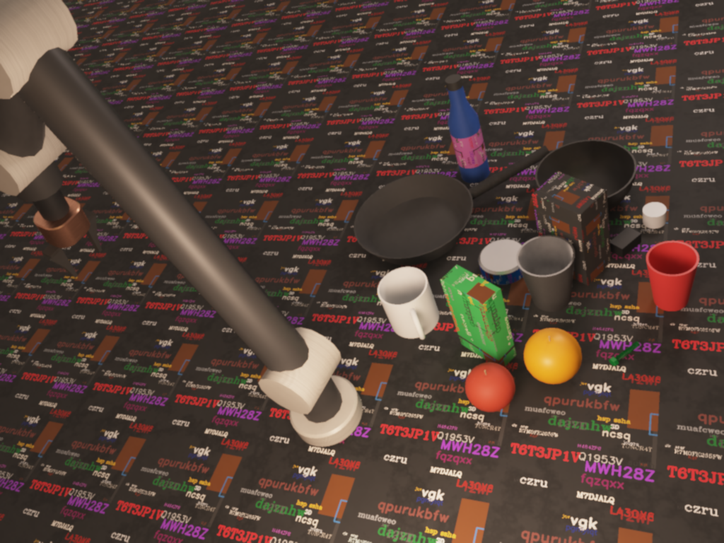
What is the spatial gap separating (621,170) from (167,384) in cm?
93.4

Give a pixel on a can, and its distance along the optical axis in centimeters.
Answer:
[500, 262], 115.8 centimeters

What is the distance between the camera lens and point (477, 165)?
134.3 centimetres

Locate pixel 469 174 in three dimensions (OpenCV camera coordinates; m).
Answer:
(0.221, -0.199, 1.361)

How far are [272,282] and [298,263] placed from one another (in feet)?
0.220

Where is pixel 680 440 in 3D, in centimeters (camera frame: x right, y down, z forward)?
(42.9, 22.7, 89.4)

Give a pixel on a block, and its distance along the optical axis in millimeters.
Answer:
(625, 242), 1122 millimeters

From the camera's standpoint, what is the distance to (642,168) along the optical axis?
125.7cm

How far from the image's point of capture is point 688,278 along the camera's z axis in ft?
3.172

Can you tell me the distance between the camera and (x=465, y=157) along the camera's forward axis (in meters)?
1.330

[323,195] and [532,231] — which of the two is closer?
[532,231]

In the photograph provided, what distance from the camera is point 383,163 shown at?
1.517 meters

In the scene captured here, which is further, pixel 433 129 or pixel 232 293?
pixel 433 129

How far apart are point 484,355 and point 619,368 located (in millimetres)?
201

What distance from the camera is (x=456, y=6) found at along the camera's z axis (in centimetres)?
192.2

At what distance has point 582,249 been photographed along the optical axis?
3.461 ft

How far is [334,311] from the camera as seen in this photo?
124.9cm

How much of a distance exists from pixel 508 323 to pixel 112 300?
90.9 centimetres
